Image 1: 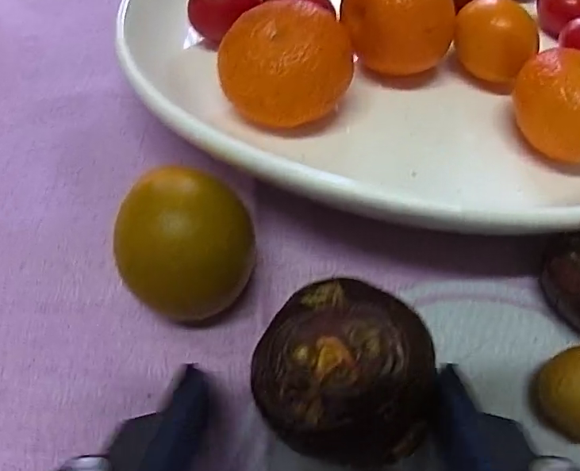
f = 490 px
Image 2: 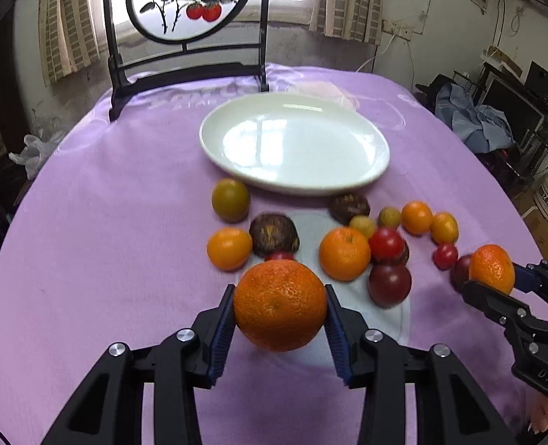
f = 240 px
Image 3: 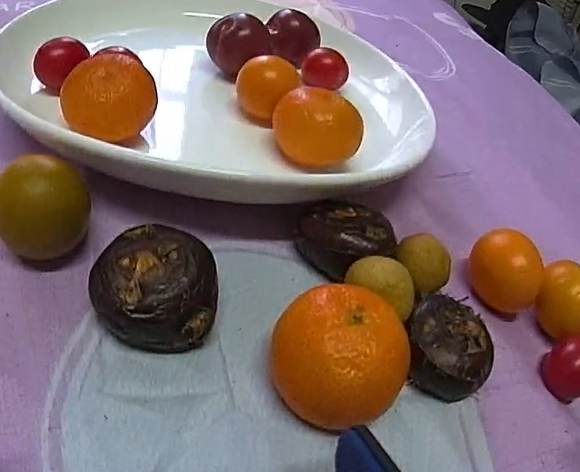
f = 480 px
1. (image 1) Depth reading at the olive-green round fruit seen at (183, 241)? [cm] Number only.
11.4
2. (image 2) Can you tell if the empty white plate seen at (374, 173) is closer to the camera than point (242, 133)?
Yep.
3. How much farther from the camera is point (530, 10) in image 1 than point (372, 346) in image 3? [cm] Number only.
8.0
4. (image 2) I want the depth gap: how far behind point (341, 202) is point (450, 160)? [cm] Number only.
11.0
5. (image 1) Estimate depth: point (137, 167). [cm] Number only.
16.8
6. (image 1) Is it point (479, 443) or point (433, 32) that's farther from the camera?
point (433, 32)
